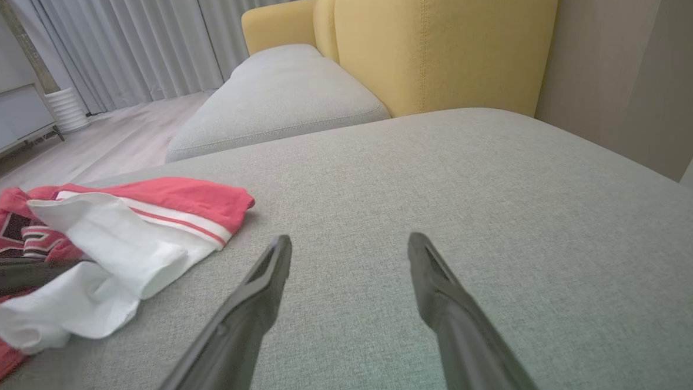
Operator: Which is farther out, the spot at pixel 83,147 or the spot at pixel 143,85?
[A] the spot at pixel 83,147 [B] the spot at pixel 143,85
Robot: B
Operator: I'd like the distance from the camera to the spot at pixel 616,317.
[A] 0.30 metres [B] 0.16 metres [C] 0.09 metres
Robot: B
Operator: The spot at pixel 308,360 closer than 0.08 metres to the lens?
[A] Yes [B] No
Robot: B
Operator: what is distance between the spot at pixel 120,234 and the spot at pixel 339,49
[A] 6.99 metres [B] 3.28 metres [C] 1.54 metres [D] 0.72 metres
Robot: C
